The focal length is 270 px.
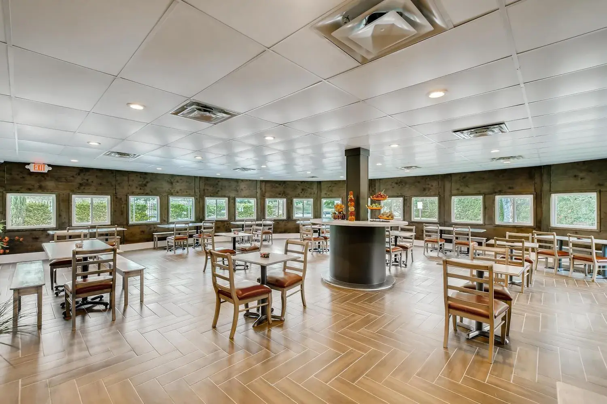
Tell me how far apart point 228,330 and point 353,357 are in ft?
5.04

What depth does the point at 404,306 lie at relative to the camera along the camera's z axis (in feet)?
13.6

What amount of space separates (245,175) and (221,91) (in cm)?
801

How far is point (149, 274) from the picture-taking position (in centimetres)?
593

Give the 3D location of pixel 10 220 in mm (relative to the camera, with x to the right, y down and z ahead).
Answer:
(-7887, 496, 7340)

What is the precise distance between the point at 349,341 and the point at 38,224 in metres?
9.32

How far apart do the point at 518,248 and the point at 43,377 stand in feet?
22.3

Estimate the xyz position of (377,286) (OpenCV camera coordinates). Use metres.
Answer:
(1.36, 1.56, 5.02)

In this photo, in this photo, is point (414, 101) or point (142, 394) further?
point (414, 101)

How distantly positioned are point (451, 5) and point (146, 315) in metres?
4.59

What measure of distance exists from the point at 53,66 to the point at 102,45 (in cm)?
71

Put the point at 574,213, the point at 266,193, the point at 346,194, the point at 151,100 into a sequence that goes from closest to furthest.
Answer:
1. the point at 151,100
2. the point at 346,194
3. the point at 574,213
4. the point at 266,193

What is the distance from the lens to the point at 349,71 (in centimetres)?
240

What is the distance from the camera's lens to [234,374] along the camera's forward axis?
8.05ft

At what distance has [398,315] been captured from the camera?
12.4ft

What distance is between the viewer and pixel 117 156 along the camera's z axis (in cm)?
654

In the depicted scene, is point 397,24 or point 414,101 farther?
point 414,101

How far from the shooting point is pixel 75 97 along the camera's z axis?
296cm

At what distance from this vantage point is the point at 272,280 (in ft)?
12.4

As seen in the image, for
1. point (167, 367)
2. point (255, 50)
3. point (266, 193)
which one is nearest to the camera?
point (255, 50)

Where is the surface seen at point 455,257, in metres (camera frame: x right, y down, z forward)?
(4.39, 1.61, 7.90)

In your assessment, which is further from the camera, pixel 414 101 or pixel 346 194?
pixel 346 194

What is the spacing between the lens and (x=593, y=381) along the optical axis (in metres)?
2.39
